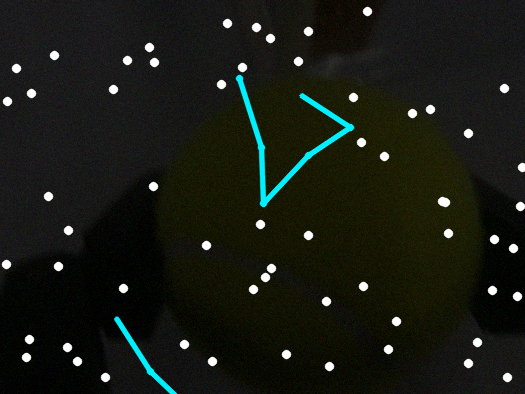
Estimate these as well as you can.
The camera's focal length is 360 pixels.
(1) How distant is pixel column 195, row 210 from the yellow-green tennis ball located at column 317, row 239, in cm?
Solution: Approx. 2.2 cm
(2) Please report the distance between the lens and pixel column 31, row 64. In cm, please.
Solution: Approx. 13.6 cm
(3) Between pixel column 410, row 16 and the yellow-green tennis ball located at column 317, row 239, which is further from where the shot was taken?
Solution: Pixel column 410, row 16
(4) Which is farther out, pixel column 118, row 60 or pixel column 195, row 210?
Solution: Pixel column 118, row 60
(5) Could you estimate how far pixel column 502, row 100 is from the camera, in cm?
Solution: Approx. 11.6 cm
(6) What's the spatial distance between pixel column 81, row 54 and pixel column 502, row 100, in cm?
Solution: Approx. 15.0 cm
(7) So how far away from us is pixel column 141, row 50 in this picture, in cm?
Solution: Approx. 13.1 cm
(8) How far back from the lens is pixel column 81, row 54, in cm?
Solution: Approx. 13.4 cm
